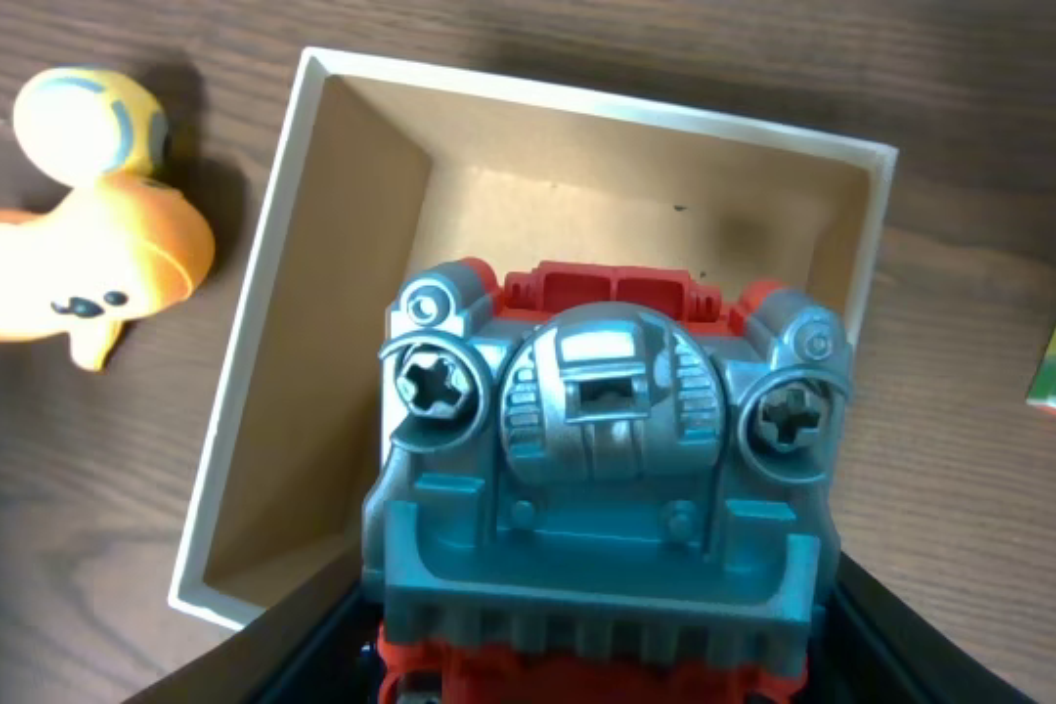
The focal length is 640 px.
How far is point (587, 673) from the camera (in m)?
0.071
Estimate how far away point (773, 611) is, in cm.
6.8
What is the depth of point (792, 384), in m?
0.071
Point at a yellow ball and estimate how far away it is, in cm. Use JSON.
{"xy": [88, 116], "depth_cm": 27.7}
